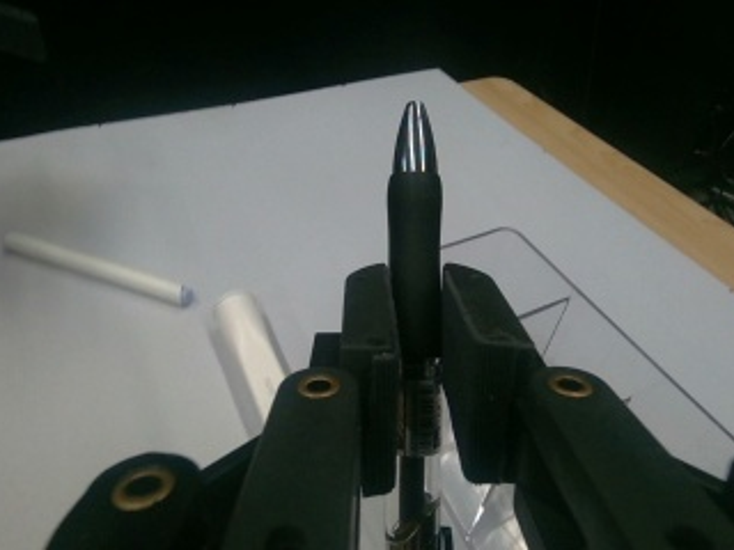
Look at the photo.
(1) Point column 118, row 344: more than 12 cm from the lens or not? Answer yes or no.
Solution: Yes.
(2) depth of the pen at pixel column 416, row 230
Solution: Approx. 9.3 cm.
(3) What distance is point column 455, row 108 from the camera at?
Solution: Approx. 53.7 cm.
